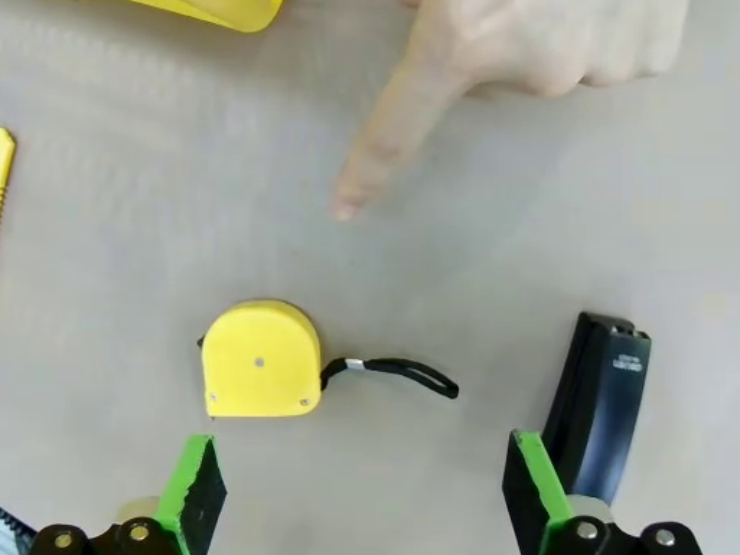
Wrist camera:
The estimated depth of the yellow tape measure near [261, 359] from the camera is 25 centimetres.
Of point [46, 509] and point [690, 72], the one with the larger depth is point [46, 509].
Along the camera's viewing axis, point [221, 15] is 19 centimetres out.
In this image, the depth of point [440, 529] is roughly 29 centimetres.
